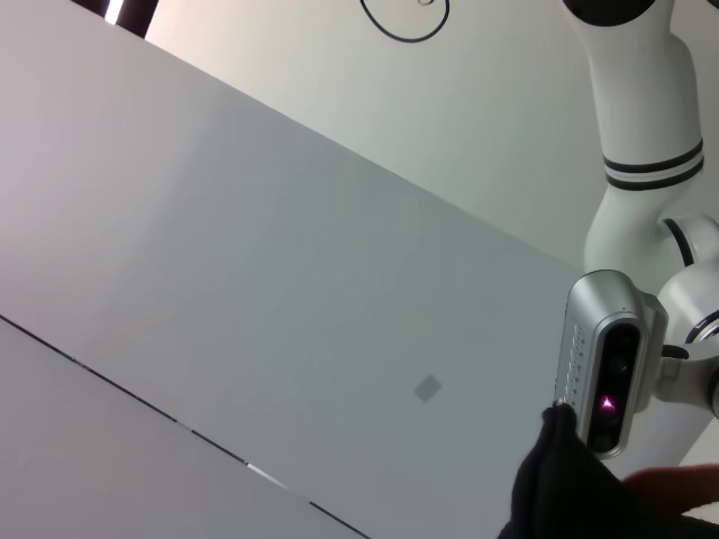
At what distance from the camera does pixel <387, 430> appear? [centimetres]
80.6 cm.
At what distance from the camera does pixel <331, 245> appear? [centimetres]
81.4 cm.
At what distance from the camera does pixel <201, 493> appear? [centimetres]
78.0 cm.
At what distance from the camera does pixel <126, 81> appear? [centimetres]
84.8 cm.
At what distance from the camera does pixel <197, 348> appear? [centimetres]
83.7 cm.
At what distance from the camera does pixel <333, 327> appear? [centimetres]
81.4 cm.
